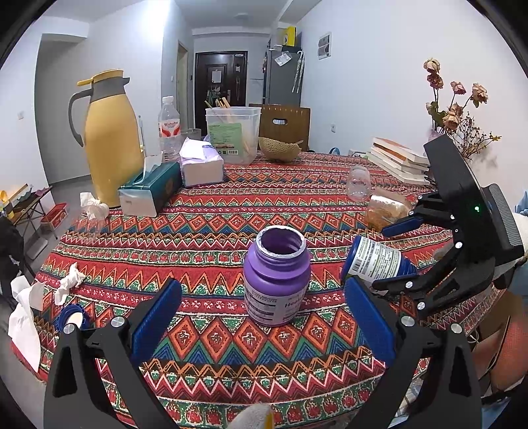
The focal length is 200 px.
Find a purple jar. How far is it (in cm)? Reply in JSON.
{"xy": [277, 270], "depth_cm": 15.8}
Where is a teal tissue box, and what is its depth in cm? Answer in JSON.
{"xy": [145, 198], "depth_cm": 33.0}
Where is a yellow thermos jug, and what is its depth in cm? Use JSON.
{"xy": [112, 148], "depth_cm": 31.4}
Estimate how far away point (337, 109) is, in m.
1.743
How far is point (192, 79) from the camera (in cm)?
349.8
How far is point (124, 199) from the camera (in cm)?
33.3
